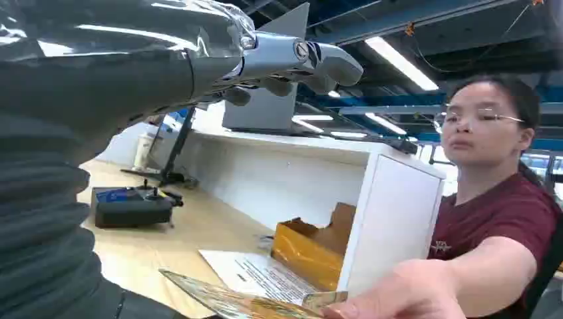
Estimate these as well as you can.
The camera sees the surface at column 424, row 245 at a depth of fifty-one centimetres.
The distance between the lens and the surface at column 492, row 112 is fifty-five centimetres.
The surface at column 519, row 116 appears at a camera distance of fifty-four centimetres.
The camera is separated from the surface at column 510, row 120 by fifty-four centimetres.
